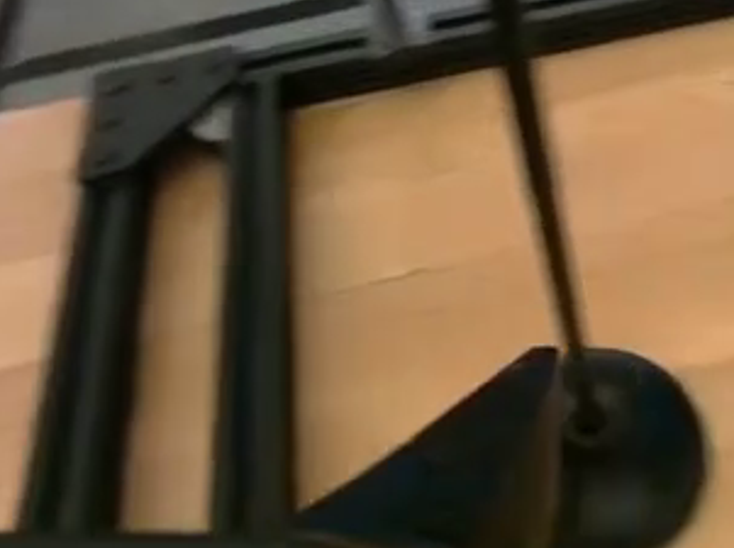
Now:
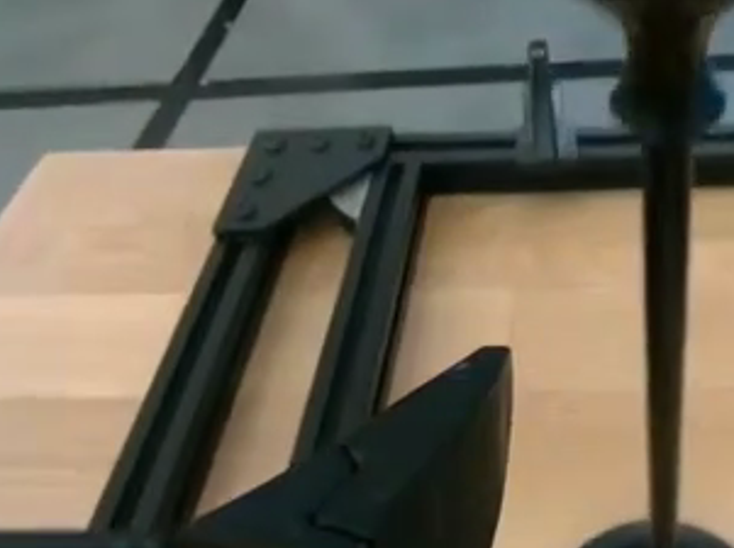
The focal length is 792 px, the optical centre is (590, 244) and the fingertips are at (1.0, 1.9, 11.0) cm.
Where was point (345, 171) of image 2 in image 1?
[198, 98]
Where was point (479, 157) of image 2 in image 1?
[333, 59]
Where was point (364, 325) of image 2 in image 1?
[258, 241]
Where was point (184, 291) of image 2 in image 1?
[56, 249]
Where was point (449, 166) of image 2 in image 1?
[306, 73]
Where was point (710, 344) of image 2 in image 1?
[590, 190]
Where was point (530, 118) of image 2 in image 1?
[377, 13]
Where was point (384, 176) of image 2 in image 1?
[240, 96]
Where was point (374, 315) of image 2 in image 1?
[266, 230]
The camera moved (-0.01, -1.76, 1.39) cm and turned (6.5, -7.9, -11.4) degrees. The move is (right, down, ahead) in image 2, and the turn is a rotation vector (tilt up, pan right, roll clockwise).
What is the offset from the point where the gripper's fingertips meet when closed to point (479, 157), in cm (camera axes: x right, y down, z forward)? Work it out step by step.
In image 1: (333, 59)
Lens distortion: small
Corrected for the turn = (333, 59) rotated by (-6.5, 7.9, 11.4) degrees = (483, 122)
Parallax in y = 122 - 157 = -35 px
Pixels from centre = 122 - 244 = -122 px
Depth = (focal length * move down - pixels from centre * move ahead) / parallax = (792 * (-1.76) - (-122) * 1.39) / (-35) = (-1393.92 - (-169.58)) / (-35) = -1224.34 / (-35) = 35.0 cm
Right of the camera = (x - centre x) * depth / focal length = (479 - 590) * 35.0 / 792 = -4.9 cm
Down from the camera = (y - centre y) * depth / focal length = (157 - 244) * 35.0 / 792 = -3.8 cm
From the fingertips = (right, down, depth) - fingertips = (-4.9, -3.8, 35.0) - (1.0, 1.9, 11.0) = (-5.9, -5.7, 24.0) cm
Would the fingertips close on that exact spot? no
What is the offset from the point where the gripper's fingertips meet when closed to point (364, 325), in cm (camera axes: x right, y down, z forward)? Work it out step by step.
In image 1: (258, 241)
Lens distortion: small
Corrected for the turn = (258, 241) rotated by (-6.5, 7.9, 11.4) degrees = (377, 276)
Parallax in y = 276 - 325 = -49 px
Pixels from centre = 276 - 244 = 32 px
Depth = (focal length * move down - pixels from centre * move ahead) / parallax = (792 * (-1.76) - 32 * 1.39) / (-49) = (-1393.92 - 44.48) / (-49) = -1438.4 / (-49) = 29.4 cm
Right of the camera = (x - centre x) * depth / focal length = (364 - 590) * 29.4 / 792 = -8.4 cm
Down from the camera = (y - centre y) * depth / focal length = (325 - 244) * 29.4 / 792 = 3.0 cm
From the fingertips = (right, down, depth) - fingertips = (-8.4, 3.0, 29.4) - (1.0, 1.9, 11.0) = (-9.4, 1.1, 18.4) cm
Would the fingertips close on that exact spot? no
